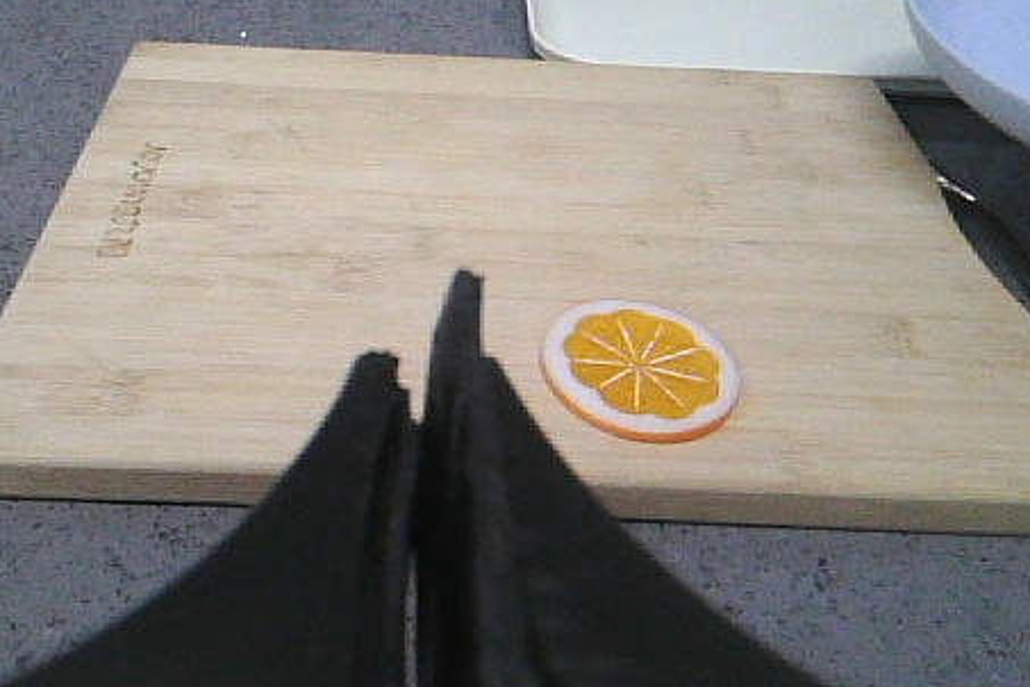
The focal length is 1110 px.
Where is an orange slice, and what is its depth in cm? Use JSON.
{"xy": [642, 369], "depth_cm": 33.1}
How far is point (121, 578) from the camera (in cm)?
28.5
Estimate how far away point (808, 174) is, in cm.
43.1
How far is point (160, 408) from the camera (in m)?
0.313
